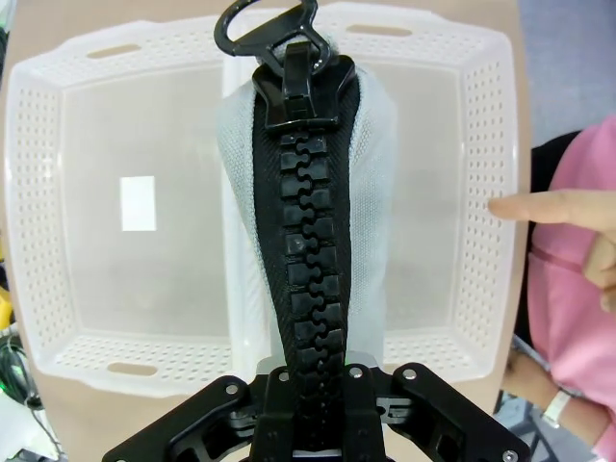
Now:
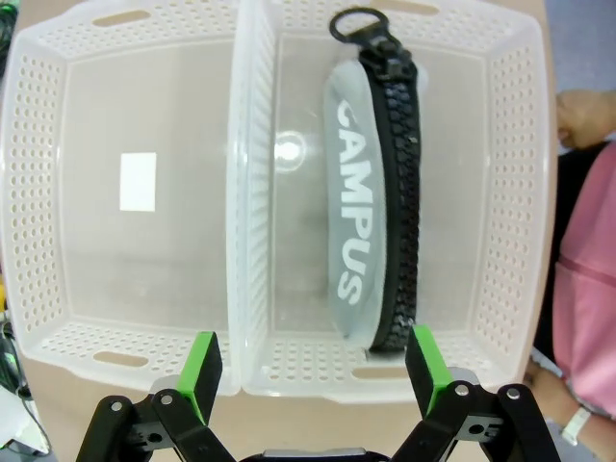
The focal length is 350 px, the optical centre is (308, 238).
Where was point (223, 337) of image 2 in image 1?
[225, 343]
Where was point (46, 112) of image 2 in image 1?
[46, 140]
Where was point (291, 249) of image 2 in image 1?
hidden
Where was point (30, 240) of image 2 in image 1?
[39, 262]
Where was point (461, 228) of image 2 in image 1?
[440, 232]
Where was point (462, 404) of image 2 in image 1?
on the gripper
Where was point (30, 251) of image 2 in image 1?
[40, 273]
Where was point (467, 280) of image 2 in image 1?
[447, 280]
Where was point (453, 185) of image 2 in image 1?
[431, 193]
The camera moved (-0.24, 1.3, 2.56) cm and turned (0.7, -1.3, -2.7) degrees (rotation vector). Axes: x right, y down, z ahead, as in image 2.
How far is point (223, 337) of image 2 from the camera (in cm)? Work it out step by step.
Same point in image 1: (225, 343)
Lens distortion: small
With the camera's turn undone = (225, 343) rotated by (-0.7, 1.3, 2.7) degrees = (228, 343)
Parallax in y = 343 - 337 = 6 px, too small to triangulate
Depth ≈ 29.6 cm
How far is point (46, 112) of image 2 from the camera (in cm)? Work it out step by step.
Same point in image 1: (46, 140)
Lens distortion: too large to triangulate
Depth ≈ 24.5 cm
